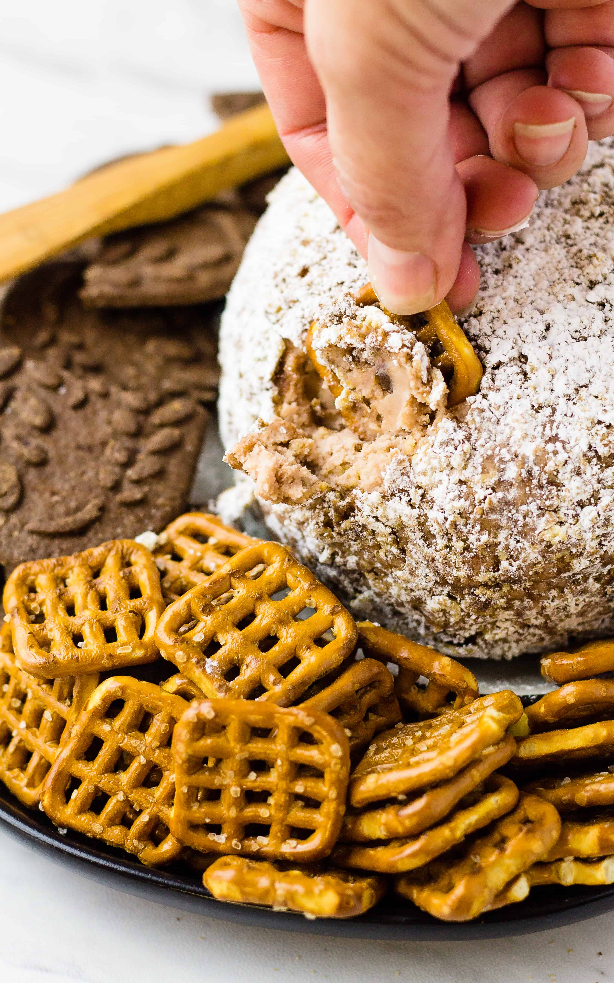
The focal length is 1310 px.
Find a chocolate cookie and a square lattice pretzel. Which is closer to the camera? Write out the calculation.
Chocolate cookie: pixel (171, 261), depth ≈ 32.1 cm
Square lattice pretzel: pixel (257, 629), depth ≈ 23.2 cm
Compare the depths: 23.2 < 32.1
Closer to the camera: square lattice pretzel
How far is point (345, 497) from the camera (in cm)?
24.4
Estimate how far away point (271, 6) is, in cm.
22.7
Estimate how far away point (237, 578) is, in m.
0.241
